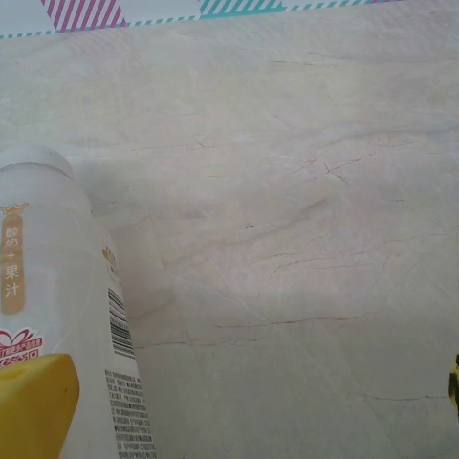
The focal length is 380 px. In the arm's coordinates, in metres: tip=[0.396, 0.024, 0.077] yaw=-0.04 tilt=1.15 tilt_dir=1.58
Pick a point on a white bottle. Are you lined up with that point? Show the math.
White bottle: pixel (38, 292)
Going straight down, the gripper lands at: (280, 430)
Gap right in the image: about -0.074 m
Gap up in the image: about 0.030 m
Image right, in the arm's axes = (cos(yaw), sin(yaw)) = (cos(-0.04), sin(-0.04)) = (0.999, -0.040)
Image up, in the arm's axes = (-sin(yaw), cos(yaw)) = (0.040, 0.999)
Move = gap right * image right + gap up * image up = -0.074 * (0.999, -0.040) + 0.030 * (0.040, 0.999) = (-0.073, 0.033) m
New position = tip + move = (0.396, 0.024) + (-0.073, 0.033) = (0.323, 0.057) m
Length of the move = sqrt((-0.073)^2 + 0.033^2) = 0.080 m
Lined up (within 0.02 m)? 0.080 >= 0.02, so no
